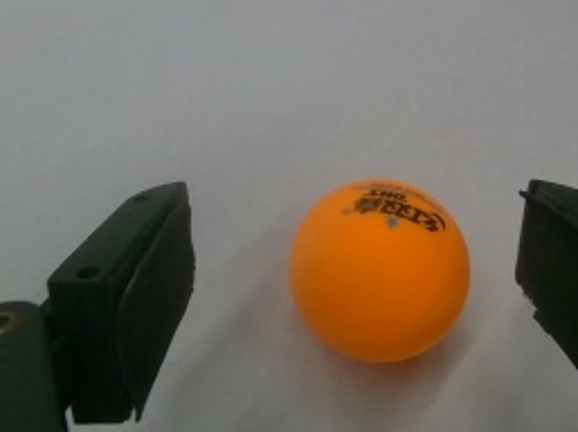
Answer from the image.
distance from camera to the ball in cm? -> 9.4 centimeters.
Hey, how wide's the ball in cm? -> 3.8 centimeters.
